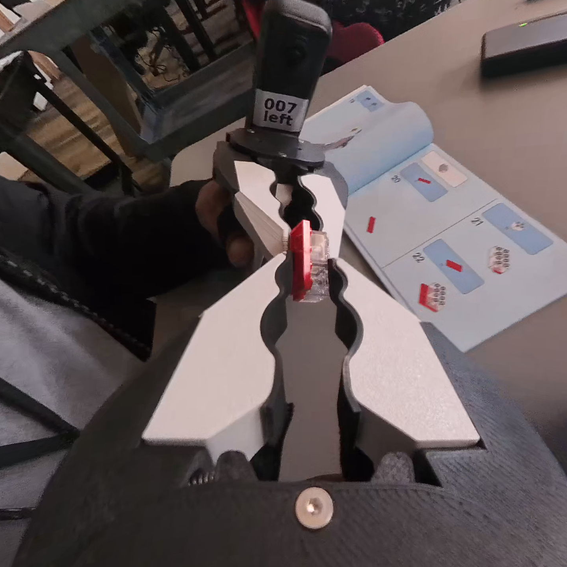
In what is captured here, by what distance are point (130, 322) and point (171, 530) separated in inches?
14.82

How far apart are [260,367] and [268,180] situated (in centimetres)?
15.1

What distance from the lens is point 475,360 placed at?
0.21 meters

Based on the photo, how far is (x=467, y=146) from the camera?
0.984 ft

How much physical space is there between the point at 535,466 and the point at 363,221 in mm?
275

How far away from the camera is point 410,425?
0.211 ft

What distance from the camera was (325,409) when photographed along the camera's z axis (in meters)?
0.24

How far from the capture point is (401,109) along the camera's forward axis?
12.44 inches

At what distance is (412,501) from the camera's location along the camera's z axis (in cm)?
4.9

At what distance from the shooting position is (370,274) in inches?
11.04

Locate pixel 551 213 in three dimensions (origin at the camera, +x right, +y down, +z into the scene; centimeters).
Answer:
(21.2, -5.5, 23.1)

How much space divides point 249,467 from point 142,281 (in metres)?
0.36

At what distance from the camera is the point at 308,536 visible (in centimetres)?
4.7

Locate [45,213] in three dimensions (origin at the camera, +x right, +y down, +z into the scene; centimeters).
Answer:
(-24.7, -7.4, 36.5)

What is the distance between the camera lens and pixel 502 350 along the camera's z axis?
202mm

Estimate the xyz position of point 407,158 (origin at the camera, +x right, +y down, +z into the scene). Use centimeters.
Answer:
(13.2, -13.1, 32.5)
